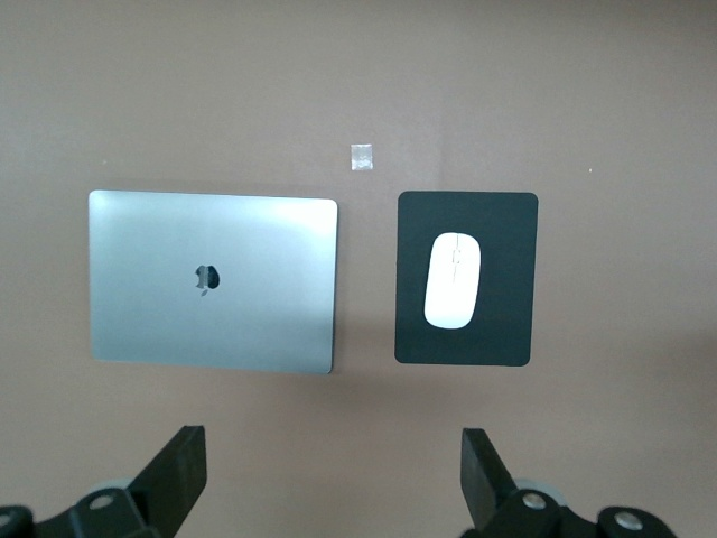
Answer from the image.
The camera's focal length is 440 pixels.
Q1. Please work out how wide the white mouse at pixel <454, 269> is. In millimetres, please. A rough figure will do. Number only.
A1. 59

Q2. How far does the dark apple logo at pixel <207, 275> sit from the white mouse at pixel <454, 269>? In millimetres, please. A rough figure will do. Number only.
A2. 296

Q3. From this vantage point, how far off is the dark apple logo at pixel <207, 275>? In millimetres, please. A rough figure will do. Number only.
A3. 524

Q4. Sanity check: how long is the white mouse at pixel <454, 269> really? In millimetres, please. A rough figure will do. Number only.
A4. 115

